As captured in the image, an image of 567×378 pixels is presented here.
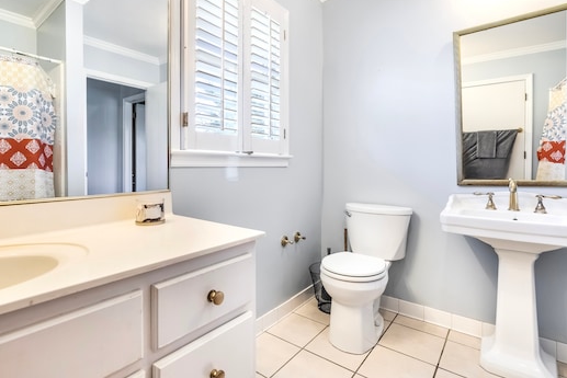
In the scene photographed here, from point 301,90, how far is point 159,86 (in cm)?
115

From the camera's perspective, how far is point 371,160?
223 cm

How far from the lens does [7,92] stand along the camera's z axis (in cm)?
86

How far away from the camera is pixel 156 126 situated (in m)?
1.28

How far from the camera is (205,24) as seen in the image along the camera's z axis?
1417 mm

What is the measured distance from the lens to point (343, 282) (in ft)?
5.38

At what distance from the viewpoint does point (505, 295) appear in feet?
5.37

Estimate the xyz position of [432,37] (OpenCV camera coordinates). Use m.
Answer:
(0.97, -1.00, 1.97)

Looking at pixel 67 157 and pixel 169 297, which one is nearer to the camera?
pixel 169 297

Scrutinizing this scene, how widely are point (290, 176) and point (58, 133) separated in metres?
1.39

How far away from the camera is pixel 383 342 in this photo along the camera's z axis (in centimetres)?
185

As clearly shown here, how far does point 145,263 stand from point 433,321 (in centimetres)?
206

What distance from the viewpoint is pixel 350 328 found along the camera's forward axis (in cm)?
173

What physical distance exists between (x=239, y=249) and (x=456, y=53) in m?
1.87

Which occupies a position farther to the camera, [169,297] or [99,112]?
[99,112]

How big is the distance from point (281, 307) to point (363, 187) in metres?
1.04

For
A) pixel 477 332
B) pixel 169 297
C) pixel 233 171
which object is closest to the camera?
pixel 169 297

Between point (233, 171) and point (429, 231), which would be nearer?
point (233, 171)

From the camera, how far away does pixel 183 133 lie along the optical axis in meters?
1.36

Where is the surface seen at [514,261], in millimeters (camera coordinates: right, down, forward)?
(1156, 358, 1598)

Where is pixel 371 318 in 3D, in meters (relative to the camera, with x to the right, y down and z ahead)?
(0.50, 0.74, 1.79)

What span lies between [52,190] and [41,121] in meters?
0.24

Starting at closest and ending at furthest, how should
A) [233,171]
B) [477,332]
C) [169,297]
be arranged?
[169,297], [233,171], [477,332]
